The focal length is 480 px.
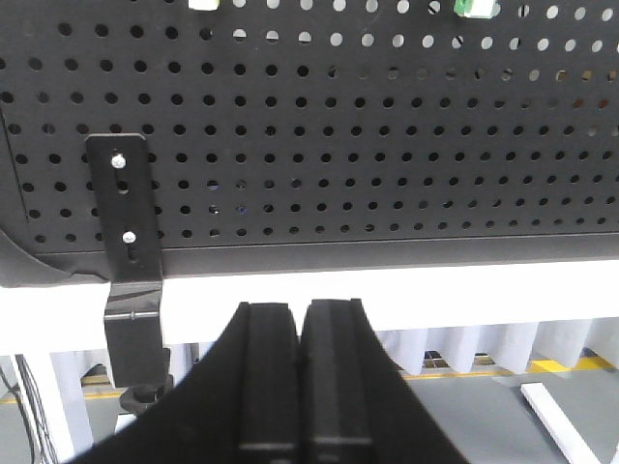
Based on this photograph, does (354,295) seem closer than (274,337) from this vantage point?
No

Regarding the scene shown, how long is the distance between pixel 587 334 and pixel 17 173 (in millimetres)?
1531

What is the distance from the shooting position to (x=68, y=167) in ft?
0.826

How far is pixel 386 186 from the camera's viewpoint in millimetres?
287

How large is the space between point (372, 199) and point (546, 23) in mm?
132

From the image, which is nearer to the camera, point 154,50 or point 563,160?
point 154,50

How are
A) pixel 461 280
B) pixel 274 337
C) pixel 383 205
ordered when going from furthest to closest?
1. pixel 461 280
2. pixel 383 205
3. pixel 274 337

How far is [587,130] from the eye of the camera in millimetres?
290

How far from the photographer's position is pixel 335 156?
0.897ft

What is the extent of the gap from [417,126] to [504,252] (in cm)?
11.5

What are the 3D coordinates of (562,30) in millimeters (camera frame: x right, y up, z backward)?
(143, 97, -259)

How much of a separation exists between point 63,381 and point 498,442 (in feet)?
3.321

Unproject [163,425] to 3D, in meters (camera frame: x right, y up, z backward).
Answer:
(-0.019, -0.030, -0.067)

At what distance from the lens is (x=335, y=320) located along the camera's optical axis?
102 mm

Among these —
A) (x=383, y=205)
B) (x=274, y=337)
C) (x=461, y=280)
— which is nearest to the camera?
(x=274, y=337)

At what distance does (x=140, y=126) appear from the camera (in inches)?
9.72

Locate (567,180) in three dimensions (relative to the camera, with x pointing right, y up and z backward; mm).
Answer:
(170, 19, -303)

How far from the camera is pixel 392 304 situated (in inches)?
11.92

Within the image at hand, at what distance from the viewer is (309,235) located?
29.3 centimetres

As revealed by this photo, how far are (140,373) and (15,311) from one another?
79 mm

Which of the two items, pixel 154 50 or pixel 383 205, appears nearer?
pixel 154 50

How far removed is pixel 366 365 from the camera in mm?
87
